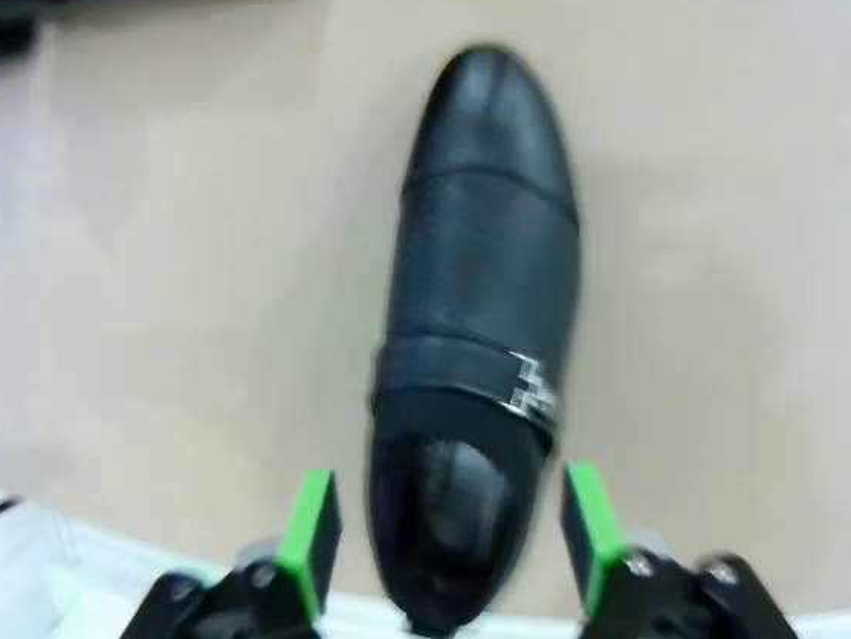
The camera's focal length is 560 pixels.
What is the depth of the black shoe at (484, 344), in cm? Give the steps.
True size ≈ 7.7 cm
Endpoints: (386, 330), (565, 356)
Size in pixels = sqrt((565 - 386)^2 + (356 - 330)^2) = 181 px
Distance = focal length * true size / size in pixels = 560 * 7.7 / 181 = 23.8 cm
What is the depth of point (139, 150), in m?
0.298
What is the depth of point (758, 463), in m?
0.273
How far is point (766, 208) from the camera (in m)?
0.248
